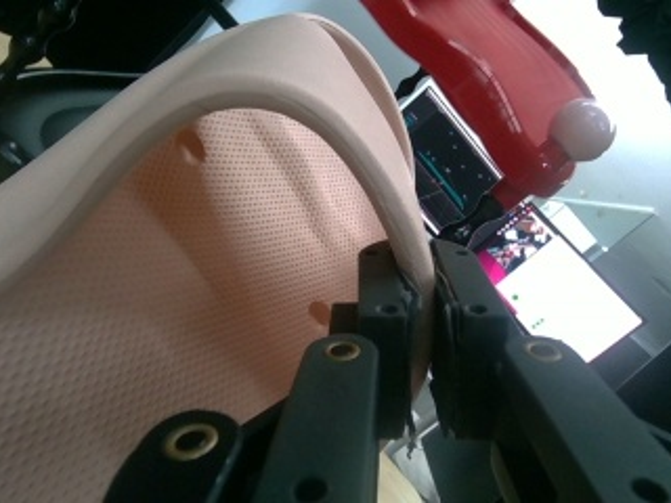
Q: What distance is the spot at x=611, y=248 from the camera at in metres? No need to be exact. Answer in JSON.
A: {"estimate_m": 4.3}
Q: whats closer to the camera the spot at x=638, y=474 or the spot at x=655, y=390
Answer in JSON.
A: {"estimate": "spot at x=638, y=474"}
Q: What is the direct line distance between the spot at x=655, y=390 and the spot at x=135, y=47 in metres? No need to be exact. Answer in JSON.
A: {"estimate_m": 1.7}
Q: Give me the range from the camera to the spot at x=70, y=78. [metres] No need to be exact. Answer in JSON.
A: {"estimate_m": 0.3}
Q: Estimate the distance from the camera to the spot at x=135, y=47. [metres] No need to be exact. Answer in JSON.
A: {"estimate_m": 1.3}
Q: Which is farther from the spot the photo was taken from, the spot at x=451, y=330 or the spot at x=636, y=166? Answer in JSON.
A: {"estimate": "spot at x=636, y=166"}
Q: The spot at x=611, y=248 from the spot at x=638, y=474, distance in metres? No need to be exact. Answer in JSON.
A: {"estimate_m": 5.0}
